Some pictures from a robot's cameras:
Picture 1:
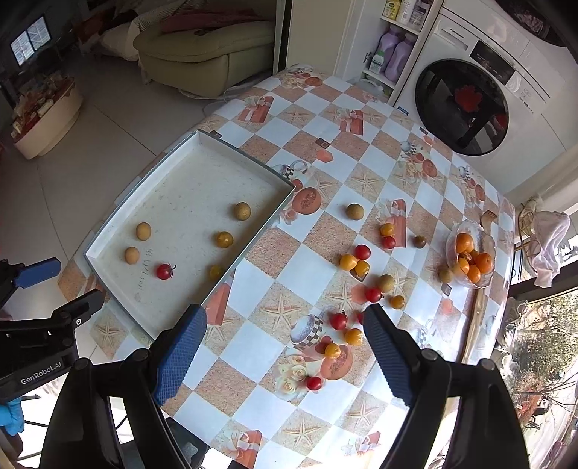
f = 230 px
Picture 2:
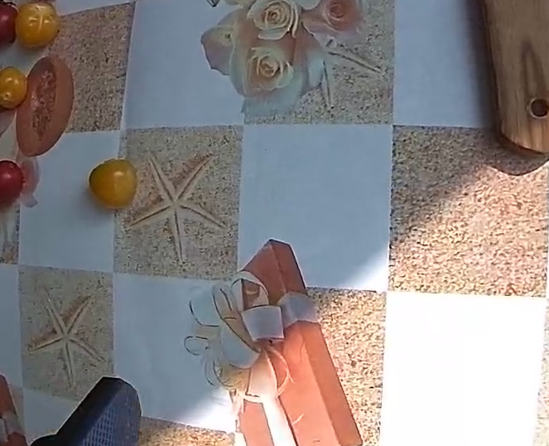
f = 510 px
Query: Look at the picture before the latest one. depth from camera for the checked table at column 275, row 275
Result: 31.8 centimeters
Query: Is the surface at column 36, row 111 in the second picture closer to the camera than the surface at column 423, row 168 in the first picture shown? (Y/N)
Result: Y
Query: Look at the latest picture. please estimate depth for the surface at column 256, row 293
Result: 21.3 centimeters
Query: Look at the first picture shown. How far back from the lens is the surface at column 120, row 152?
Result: 105.7 centimeters
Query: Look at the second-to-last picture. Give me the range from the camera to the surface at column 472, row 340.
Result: 28.8 centimeters
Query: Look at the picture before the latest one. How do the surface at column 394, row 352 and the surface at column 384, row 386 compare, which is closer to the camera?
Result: The surface at column 394, row 352
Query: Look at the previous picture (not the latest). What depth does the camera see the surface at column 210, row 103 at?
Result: 122.7 centimeters
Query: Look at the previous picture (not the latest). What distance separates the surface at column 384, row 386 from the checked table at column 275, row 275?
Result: 23.8 centimeters
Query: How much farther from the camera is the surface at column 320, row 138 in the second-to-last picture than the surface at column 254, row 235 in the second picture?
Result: 20.9 centimeters
